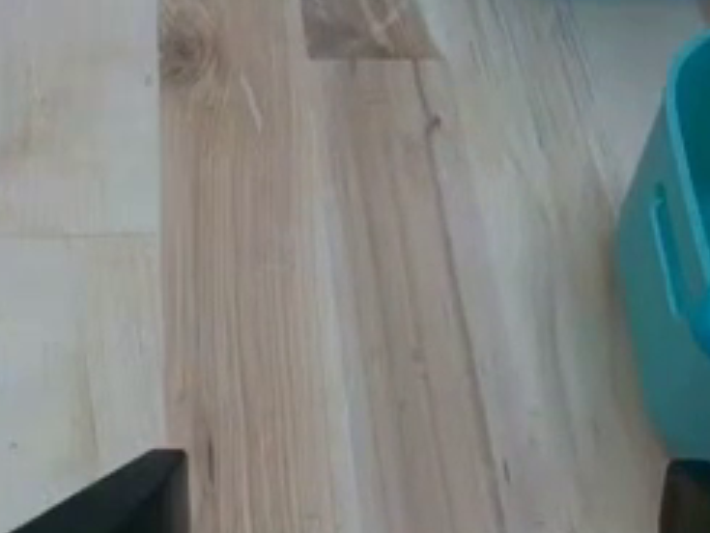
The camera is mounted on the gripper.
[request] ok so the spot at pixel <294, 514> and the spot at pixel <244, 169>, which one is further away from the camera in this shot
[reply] spot at pixel <244, 169>
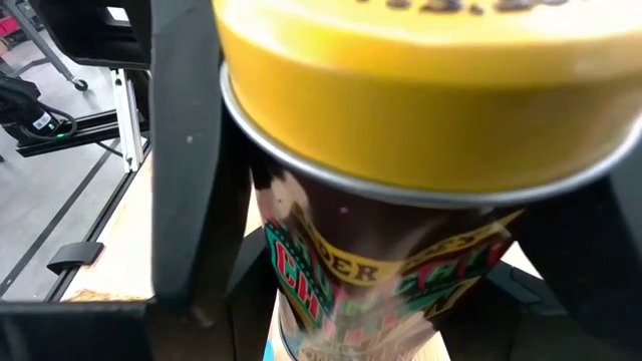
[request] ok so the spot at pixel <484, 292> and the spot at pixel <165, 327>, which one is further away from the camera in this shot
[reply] spot at pixel <484, 292>
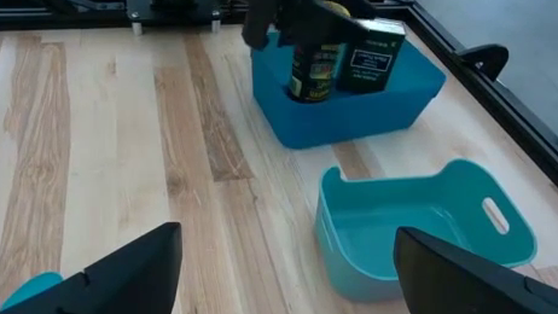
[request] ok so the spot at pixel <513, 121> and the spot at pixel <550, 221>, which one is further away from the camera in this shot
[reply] spot at pixel <513, 121>
